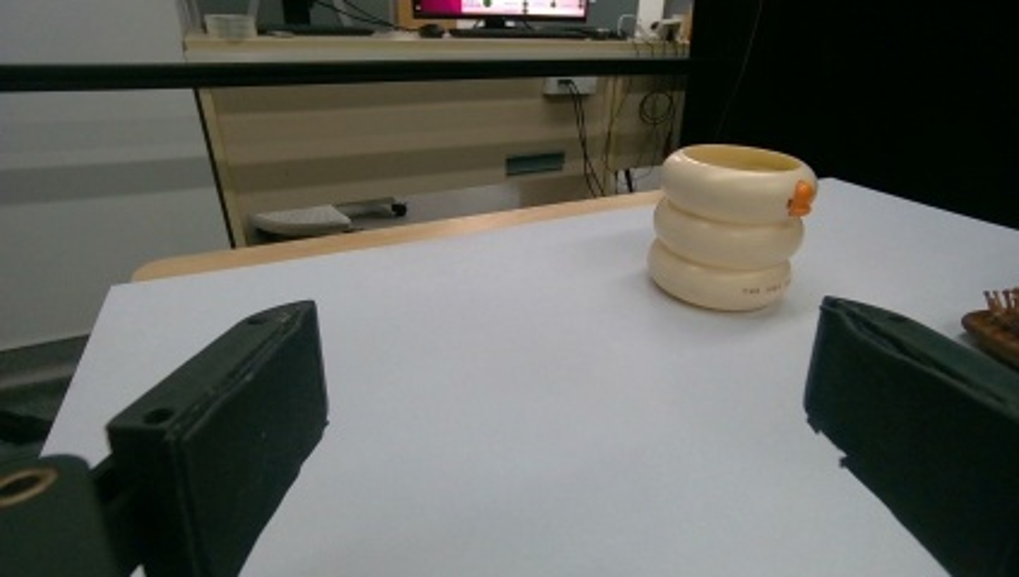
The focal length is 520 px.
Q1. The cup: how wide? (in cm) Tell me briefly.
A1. About 9.7 centimeters across.

